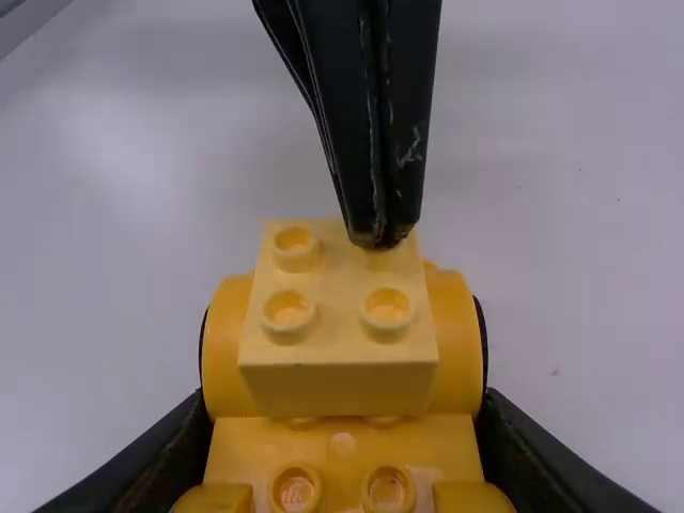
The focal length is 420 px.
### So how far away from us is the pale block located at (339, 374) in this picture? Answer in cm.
6.8 cm

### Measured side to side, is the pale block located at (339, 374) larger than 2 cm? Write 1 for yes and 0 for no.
1

